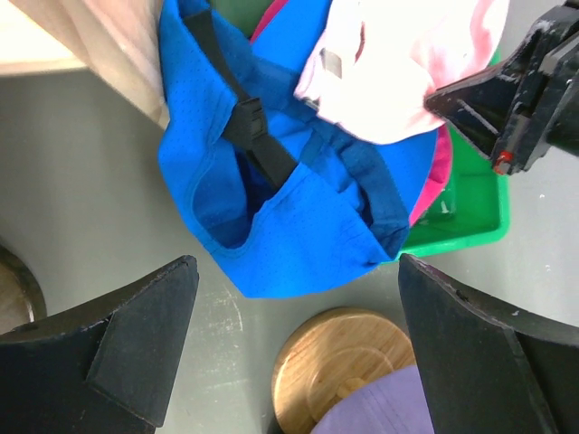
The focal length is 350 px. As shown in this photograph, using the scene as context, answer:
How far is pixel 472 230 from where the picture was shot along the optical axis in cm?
33.7

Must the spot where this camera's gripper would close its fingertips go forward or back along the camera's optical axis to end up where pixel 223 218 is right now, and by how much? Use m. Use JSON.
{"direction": "forward", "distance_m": 0.041}

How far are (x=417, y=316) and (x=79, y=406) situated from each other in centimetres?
10.3

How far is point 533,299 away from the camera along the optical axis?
0.418 metres

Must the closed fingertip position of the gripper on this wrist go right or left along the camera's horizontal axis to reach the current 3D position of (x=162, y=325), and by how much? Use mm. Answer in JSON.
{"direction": "left", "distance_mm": 43}

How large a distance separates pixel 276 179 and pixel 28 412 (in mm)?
158

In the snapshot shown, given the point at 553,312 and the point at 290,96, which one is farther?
the point at 553,312

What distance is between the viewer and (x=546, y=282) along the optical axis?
1.378 feet

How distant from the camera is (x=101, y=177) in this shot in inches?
12.02

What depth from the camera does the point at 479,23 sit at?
0.301 metres

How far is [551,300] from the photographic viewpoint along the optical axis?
0.424 meters

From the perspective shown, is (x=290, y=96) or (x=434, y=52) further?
(x=434, y=52)

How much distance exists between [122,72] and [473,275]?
0.395 metres

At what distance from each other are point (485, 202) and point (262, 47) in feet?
0.835

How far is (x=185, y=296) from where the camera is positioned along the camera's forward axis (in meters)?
0.134

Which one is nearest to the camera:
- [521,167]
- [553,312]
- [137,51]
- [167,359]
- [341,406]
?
[167,359]

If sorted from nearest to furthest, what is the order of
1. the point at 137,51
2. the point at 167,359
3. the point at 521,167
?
the point at 167,359
the point at 137,51
the point at 521,167

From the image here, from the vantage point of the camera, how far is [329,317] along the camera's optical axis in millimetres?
346

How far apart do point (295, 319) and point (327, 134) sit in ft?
0.608

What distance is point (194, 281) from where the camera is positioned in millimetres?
147

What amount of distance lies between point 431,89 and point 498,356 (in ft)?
0.910

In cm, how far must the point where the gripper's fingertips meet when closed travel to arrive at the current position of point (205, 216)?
5.9

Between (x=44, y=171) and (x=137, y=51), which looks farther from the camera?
(x=44, y=171)

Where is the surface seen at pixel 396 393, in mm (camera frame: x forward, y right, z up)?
(198, 58, -99)

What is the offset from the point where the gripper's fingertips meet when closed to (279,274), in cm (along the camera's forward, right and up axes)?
(7.1, -1.0, -1.6)

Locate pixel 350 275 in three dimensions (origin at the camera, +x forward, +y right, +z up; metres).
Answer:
(0.248, 0.040, -0.041)

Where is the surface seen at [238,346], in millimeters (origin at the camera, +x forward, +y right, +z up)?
(344, -55, -126)
